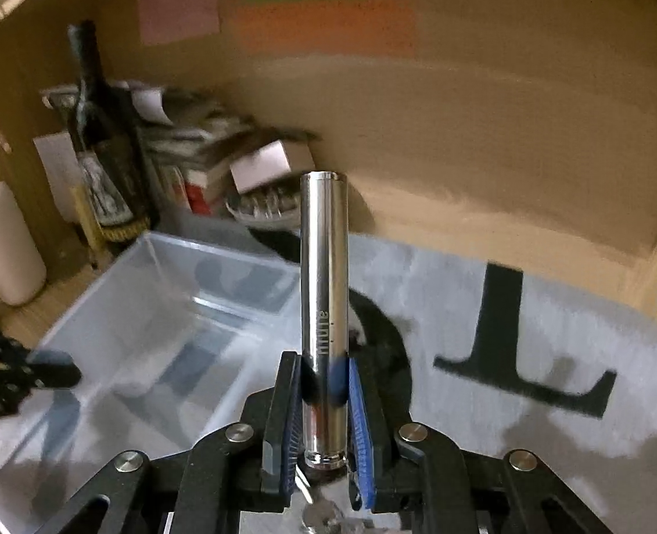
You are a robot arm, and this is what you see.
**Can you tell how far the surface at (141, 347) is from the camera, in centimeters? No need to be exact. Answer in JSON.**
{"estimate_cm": 29}

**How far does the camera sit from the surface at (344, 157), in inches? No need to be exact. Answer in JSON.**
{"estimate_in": 16}

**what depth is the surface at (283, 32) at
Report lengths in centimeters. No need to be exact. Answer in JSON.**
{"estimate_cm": 34}

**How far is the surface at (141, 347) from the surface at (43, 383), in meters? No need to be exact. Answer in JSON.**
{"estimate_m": 0.11}

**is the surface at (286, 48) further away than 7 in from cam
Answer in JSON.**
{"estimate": true}

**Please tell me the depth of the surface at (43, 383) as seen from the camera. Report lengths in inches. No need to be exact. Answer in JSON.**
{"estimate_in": 7}

